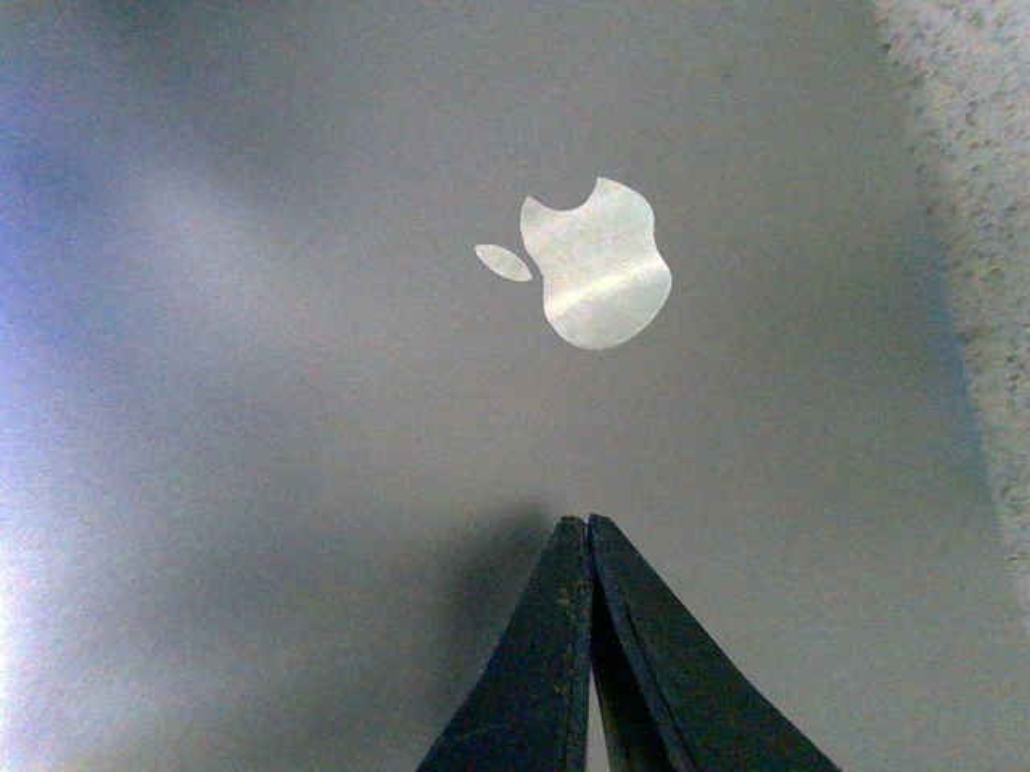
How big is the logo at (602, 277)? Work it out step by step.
Actual size ~ 2.7 cm
Opposite edges: (581, 204), (621, 342)
Size in pixels = sqrt((621 - 581)**2 + (342 - 204)**2) = 144 px
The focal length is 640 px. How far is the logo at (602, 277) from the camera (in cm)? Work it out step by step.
Distance = focal length * actual size / size in pixels = 640 * 2.7 / 144 = 12.0 cm
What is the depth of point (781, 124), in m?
0.152
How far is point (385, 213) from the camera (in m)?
0.103
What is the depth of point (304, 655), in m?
0.091
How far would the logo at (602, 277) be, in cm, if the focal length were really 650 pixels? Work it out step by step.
Distance = focal length * actual size / size in pixels = 650 * 2.7 / 144 = 12.2 cm
